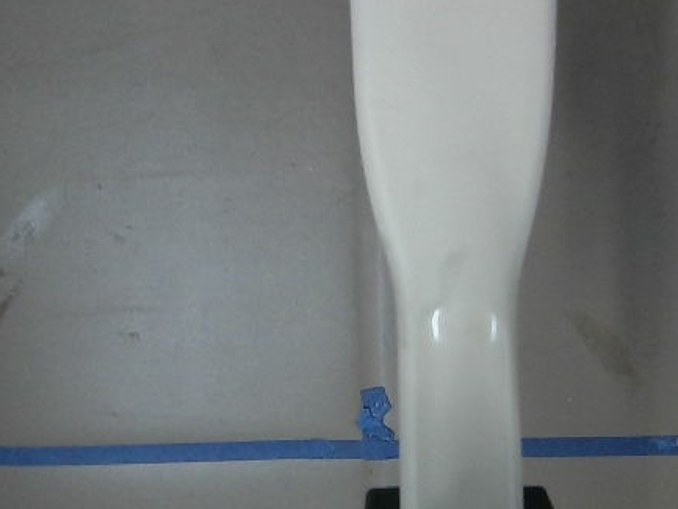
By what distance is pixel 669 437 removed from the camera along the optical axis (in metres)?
0.313

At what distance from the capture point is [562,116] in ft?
0.940

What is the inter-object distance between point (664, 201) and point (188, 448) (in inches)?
9.23

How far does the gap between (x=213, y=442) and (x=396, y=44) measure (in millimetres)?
247

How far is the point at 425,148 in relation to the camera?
5.18 inches

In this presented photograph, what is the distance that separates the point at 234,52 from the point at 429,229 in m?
0.188

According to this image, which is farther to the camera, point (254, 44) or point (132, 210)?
point (132, 210)

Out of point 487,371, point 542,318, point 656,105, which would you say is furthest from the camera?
point 542,318

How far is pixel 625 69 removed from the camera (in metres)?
0.280

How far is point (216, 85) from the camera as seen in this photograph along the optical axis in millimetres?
298

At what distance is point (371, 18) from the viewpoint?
0.132 metres

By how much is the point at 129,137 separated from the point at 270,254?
0.242ft

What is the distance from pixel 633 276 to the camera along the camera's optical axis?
0.298 metres

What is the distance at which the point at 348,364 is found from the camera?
0.319 metres

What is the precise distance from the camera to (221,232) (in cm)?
31.1

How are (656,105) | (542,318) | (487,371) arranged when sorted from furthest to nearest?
(542,318) > (656,105) > (487,371)

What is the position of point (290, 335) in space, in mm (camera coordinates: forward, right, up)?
(319, -21, -35)

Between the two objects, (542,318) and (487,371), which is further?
(542,318)

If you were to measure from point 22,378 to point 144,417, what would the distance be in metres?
0.056

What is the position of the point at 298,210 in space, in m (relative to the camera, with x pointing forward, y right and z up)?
(0.306, -0.017, 0.018)

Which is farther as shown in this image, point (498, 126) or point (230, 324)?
point (230, 324)

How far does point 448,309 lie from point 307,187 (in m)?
0.179

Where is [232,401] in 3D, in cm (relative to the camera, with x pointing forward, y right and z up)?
(32.9, -4.7, -6.6)
